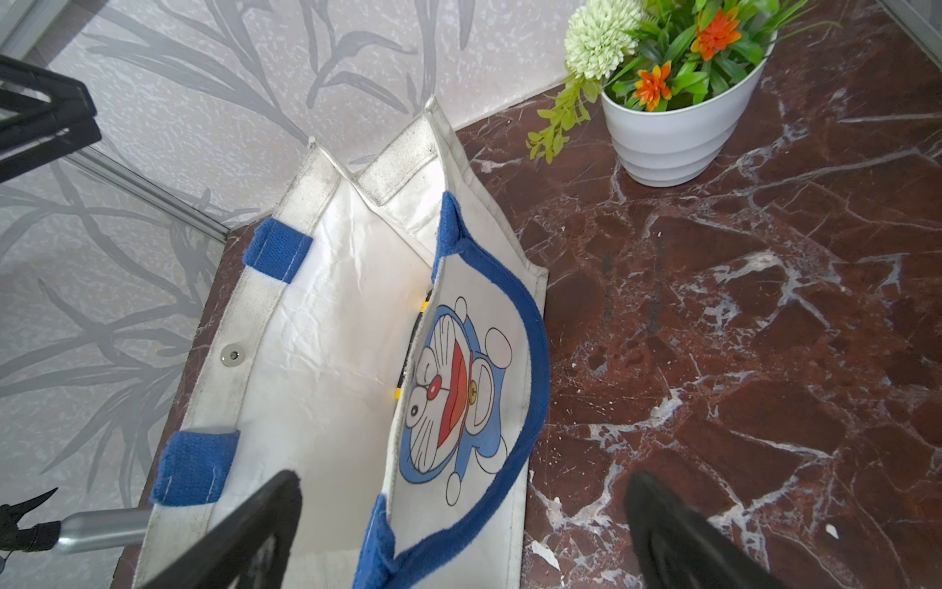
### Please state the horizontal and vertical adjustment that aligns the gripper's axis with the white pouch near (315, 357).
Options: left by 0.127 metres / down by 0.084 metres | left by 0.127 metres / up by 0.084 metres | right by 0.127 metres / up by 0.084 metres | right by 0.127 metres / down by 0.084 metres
left by 0.127 metres / down by 0.084 metres

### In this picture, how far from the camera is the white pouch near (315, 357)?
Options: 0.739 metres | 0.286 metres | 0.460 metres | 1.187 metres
0.286 metres

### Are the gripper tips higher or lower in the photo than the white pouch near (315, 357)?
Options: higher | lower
lower

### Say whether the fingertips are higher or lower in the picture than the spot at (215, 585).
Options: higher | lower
higher

